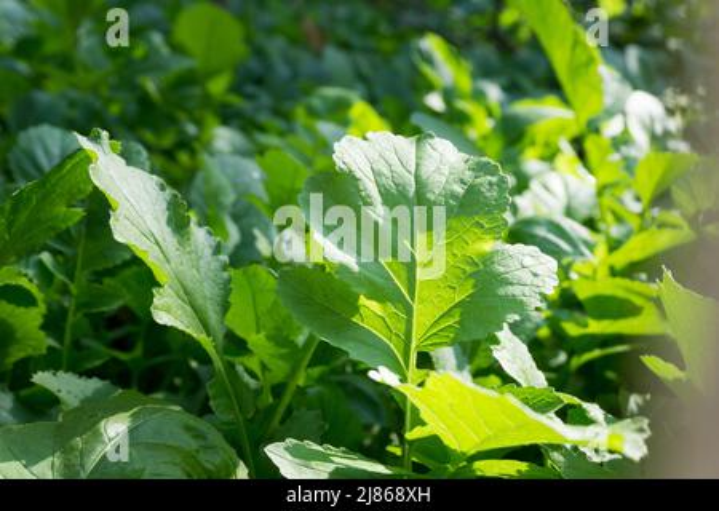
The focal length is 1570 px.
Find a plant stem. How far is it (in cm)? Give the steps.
Location: (74, 297)
Edge pixels: (63, 369), (85, 221)
Apparent size = √((85 - 63)² + (369 - 221)²) = 150 px
Real size ≈ 11.3 cm
Distance from the camera = focal length × real size / apparent size = 1570 × 11.3 / 150 = 118.3 cm
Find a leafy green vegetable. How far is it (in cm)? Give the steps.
Location: (170, 257)
Edge pixels: (103, 133), (250, 468)
Apparent size = √((250 - 103)² + (468 - 133)²) = 366 px
Real size ≈ 23.8 cm
Distance from the camera = focal length × real size / apparent size = 1570 × 23.8 / 366 = 102.1 cm
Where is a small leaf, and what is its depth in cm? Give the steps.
Location: (510, 422)
Edge pixels: (398, 387), (644, 444)
Apparent size = √((644 - 398)² + (444 - 387)²) = 253 px
Real size ≈ 14.8 cm
Distance from the camera = focal length × real size / apparent size = 1570 × 14.8 / 253 = 91.8 cm
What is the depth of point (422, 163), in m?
1.03
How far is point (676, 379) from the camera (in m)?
1.02
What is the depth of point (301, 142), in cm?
158.1
